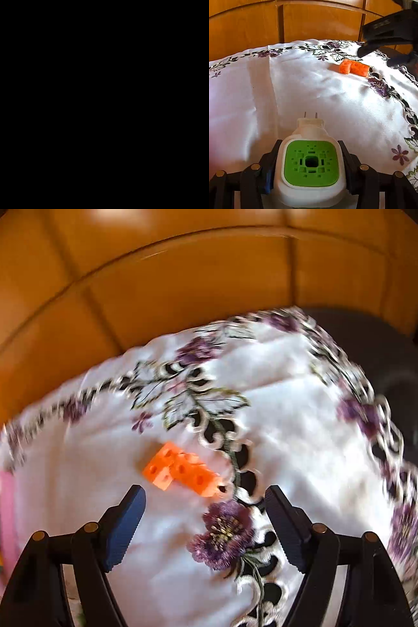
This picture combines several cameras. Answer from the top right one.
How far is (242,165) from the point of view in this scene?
9.7 cm

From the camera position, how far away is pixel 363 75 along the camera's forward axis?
246 millimetres

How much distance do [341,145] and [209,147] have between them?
148 mm

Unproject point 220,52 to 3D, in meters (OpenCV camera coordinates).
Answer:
(-0.338, -0.197, 0.331)

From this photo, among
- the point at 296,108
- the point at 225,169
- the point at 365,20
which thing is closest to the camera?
the point at 225,169

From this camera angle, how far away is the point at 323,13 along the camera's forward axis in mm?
396

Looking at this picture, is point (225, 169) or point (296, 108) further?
point (296, 108)

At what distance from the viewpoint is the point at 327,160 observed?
3.06 inches

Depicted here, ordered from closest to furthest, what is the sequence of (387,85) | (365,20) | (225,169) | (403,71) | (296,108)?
(225,169), (296,108), (387,85), (403,71), (365,20)

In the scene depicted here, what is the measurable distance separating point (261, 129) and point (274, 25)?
1.313 feet

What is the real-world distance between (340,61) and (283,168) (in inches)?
10.92

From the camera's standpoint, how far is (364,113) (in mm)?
167

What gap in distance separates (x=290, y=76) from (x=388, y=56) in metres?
0.396

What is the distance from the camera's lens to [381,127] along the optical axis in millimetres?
149

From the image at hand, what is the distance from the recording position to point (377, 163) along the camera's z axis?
0.361ft

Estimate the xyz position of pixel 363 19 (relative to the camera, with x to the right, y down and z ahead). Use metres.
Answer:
(0.250, -0.421, 0.467)

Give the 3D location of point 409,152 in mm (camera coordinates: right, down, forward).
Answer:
(129, 61, 117)

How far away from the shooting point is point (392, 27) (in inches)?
3.86

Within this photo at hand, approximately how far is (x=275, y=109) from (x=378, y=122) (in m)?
0.142

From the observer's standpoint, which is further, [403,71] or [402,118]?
[403,71]

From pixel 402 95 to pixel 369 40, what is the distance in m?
0.148

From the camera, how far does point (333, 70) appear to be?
25.3 cm
